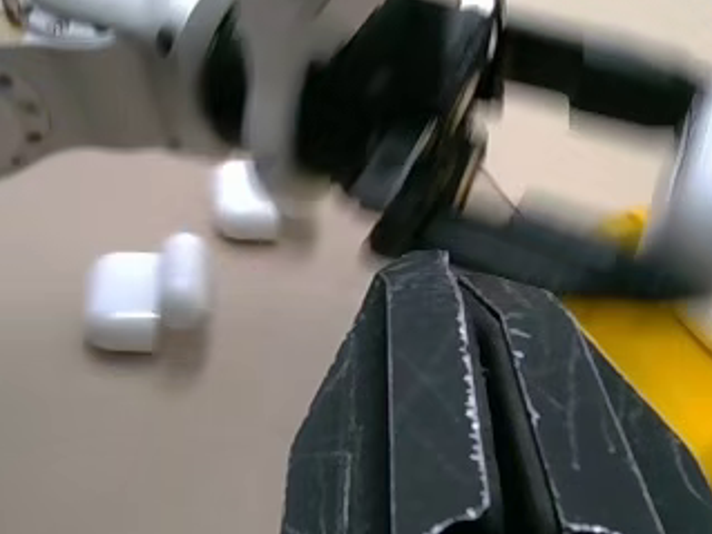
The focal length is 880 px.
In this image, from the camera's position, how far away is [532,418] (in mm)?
66

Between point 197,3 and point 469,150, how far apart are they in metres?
0.082

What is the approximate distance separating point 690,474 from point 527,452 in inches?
0.49

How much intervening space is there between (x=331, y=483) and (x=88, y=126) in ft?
0.722

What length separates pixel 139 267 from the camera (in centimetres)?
37.9

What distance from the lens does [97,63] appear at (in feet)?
0.794

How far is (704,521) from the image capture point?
0.062 meters

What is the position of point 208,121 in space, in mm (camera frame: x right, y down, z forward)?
(-42, -42, 254)

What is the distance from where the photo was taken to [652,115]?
0.238 meters

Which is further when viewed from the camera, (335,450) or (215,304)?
(215,304)

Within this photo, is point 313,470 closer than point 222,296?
Yes

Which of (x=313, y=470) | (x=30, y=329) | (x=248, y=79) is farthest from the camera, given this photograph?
(x=30, y=329)

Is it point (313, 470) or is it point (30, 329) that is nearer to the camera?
point (313, 470)

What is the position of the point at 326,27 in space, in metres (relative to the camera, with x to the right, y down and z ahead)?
(-0.007, -0.057, 0.208)

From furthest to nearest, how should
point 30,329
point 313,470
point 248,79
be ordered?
point 30,329 → point 248,79 → point 313,470

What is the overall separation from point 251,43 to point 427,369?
170 millimetres

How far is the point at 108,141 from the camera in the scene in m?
0.267

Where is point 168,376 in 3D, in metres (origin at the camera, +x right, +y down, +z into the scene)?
(-0.076, 0.044, 0.365)

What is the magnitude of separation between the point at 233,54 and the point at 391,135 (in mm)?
49

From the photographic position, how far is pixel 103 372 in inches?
14.18

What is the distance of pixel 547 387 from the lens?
0.227 feet

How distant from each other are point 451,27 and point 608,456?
180 mm

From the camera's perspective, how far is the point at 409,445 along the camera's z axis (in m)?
0.063
